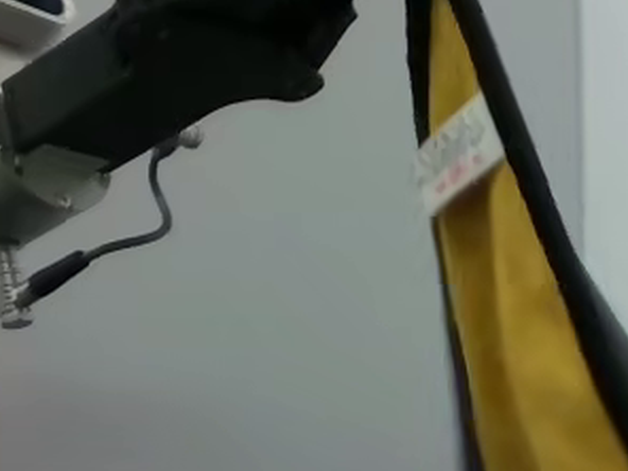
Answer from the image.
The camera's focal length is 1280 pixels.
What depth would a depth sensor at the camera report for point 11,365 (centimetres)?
Approximately 74.4 centimeters.
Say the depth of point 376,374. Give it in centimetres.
Approximately 82.1 centimeters.
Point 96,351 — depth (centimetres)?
Approximately 76.3 centimeters.
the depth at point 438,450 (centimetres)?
Approximately 82.4 centimeters.
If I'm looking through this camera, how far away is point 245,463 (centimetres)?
Approximately 77.4 centimeters.
